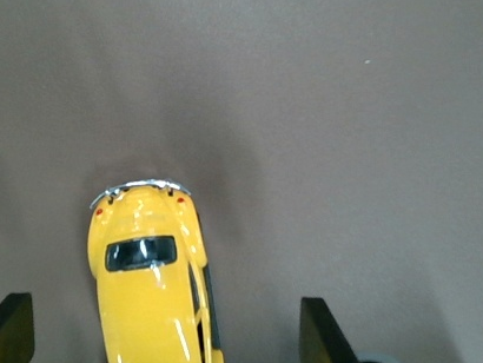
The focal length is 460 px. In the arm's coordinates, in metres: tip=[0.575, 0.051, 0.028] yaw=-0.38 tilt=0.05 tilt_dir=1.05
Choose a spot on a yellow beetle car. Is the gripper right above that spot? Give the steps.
Yellow beetle car: at (154, 311)
Going straight down, the gripper lands at: (171, 303)
Offset right in the picture: about -0.005 m
Offset up in the picture: about -0.003 m
Picture right, in the arm's axes = (cos(yaw), sin(yaw)) = (cos(-0.38), sin(-0.38)) = (0.929, -0.371)
Picture up, in the arm's axes = (-sin(yaw), cos(yaw)) = (0.371, 0.929)
Move = offset right * picture right + offset up * picture up = -0.005 * (0.929, -0.371) + (-0.003) * (0.371, 0.929) = (-0.006, -0.001) m
Target = tip + move = (0.575, 0.051) + (-0.006, -0.001) = (0.569, 0.050) m
Distance to move = sqrt((-0.006)^2 + (-0.001)^2) = 0.006 m
Lined up (within 0.02 m)? 0.006 < 0.02, so yes
